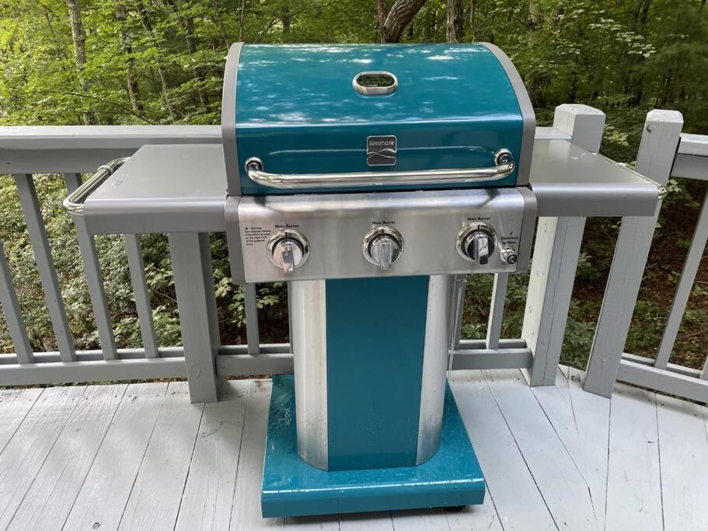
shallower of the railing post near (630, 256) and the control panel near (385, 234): The control panel
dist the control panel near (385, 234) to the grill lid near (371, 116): 0.23 m
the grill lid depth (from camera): 1.33 m
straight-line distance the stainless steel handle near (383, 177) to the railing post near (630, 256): 0.99 m
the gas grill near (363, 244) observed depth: 1.38 m
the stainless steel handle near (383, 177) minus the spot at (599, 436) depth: -0.69 m
